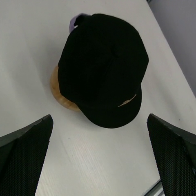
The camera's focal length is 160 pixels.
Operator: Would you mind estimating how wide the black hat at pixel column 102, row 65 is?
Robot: 0.156 meters
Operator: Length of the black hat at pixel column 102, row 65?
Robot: 0.224 meters
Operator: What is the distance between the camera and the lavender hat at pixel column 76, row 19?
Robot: 0.292 meters
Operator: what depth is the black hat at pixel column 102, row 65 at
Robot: 0.261 meters
